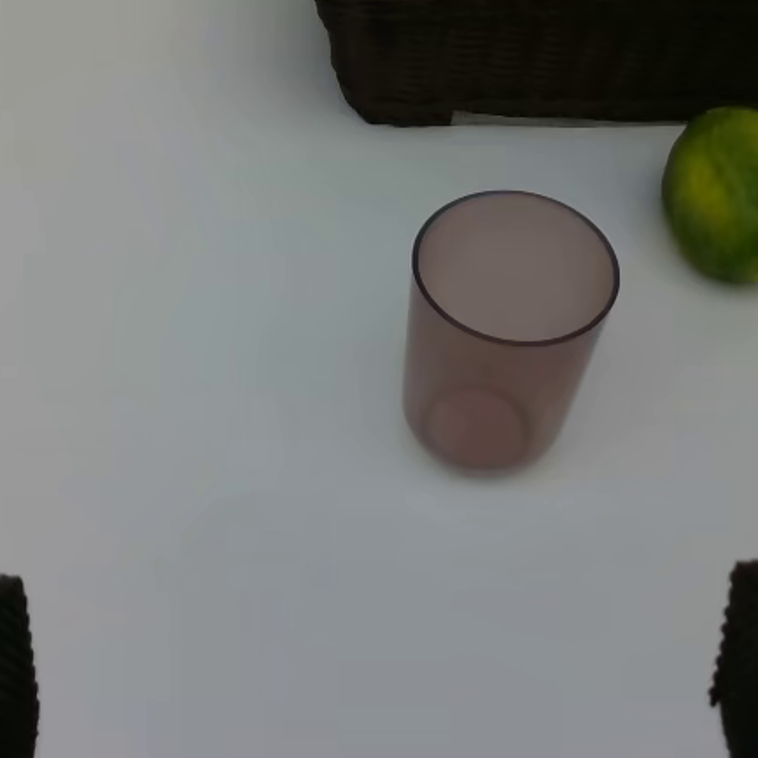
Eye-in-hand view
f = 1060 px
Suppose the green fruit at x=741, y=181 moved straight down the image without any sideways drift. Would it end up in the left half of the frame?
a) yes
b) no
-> b
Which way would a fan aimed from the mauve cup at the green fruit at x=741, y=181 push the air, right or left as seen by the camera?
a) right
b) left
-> a
